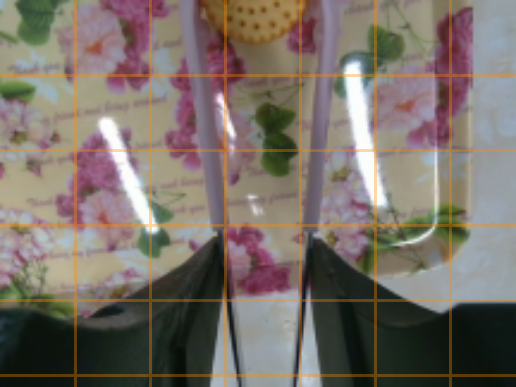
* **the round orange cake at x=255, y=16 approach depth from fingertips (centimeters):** 7.0
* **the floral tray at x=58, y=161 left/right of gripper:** left
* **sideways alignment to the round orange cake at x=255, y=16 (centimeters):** left by 0.6
